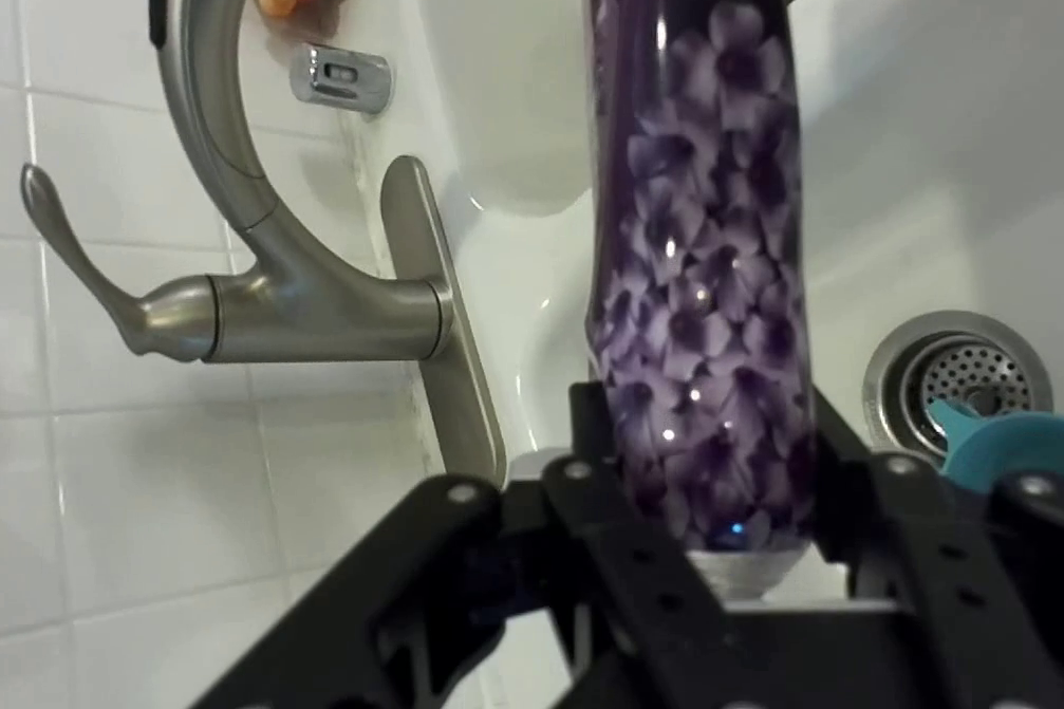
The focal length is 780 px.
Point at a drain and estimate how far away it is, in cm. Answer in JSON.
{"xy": [963, 372], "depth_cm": 44.8}
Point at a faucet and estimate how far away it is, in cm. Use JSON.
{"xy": [327, 317], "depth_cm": 45.9}
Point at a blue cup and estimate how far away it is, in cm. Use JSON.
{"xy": [1047, 451], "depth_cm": 39.9}
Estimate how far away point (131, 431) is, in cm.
44.4
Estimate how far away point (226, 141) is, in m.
0.376
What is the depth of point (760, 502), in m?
0.132
